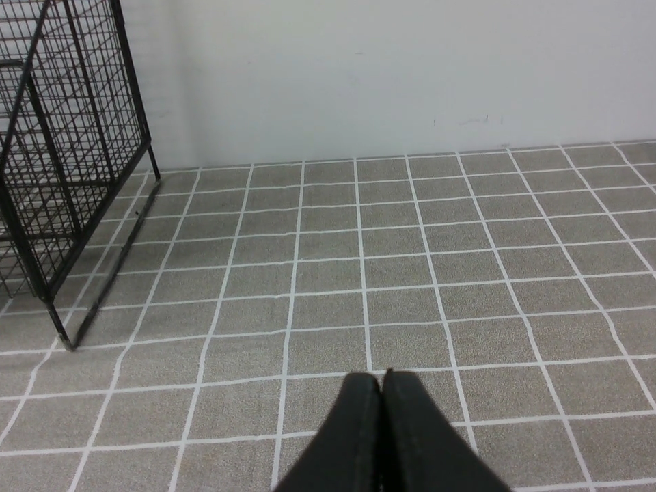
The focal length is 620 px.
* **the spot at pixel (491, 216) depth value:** 55 centimetres
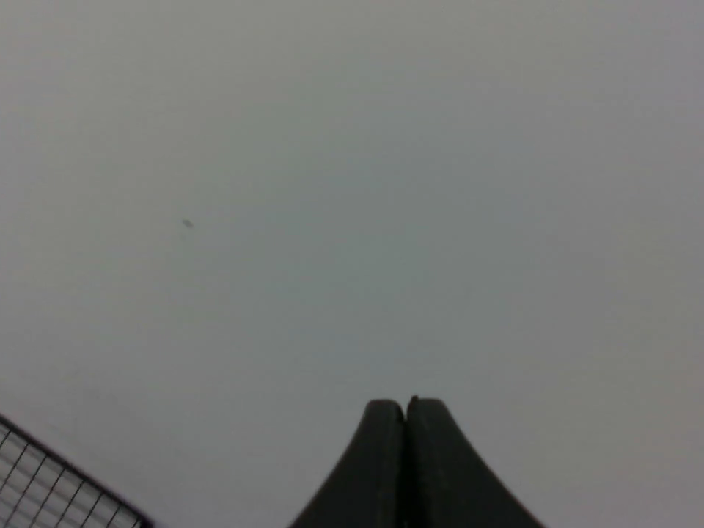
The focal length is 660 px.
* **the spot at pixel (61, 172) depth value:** 38 centimetres
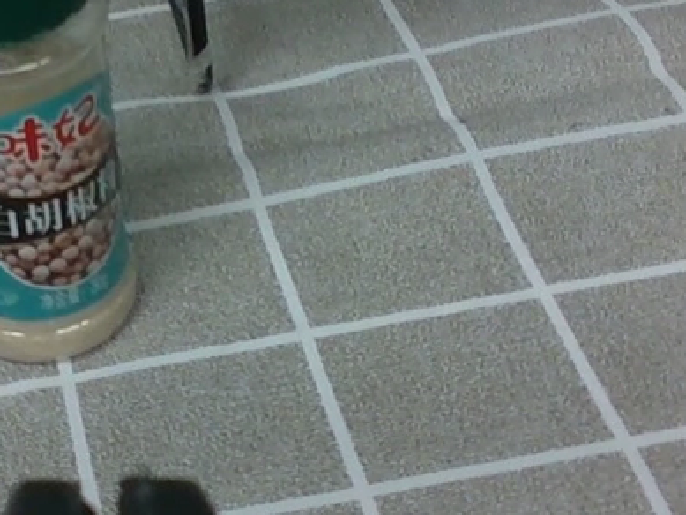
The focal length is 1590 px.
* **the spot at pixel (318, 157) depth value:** 36 centimetres
